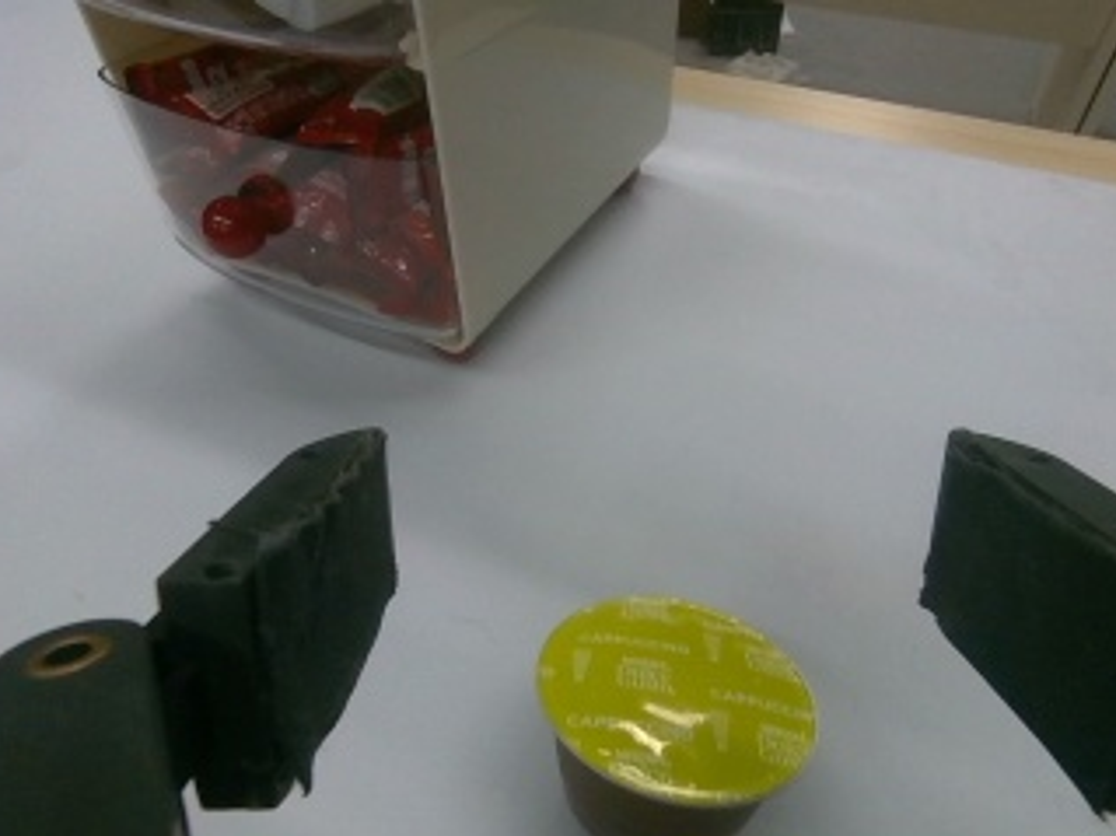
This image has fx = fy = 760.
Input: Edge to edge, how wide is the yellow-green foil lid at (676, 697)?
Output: Approximately 5.1 centimeters
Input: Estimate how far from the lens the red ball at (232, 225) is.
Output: Approximately 20.9 centimeters
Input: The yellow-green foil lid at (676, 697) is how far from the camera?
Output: Approximately 13.9 centimeters
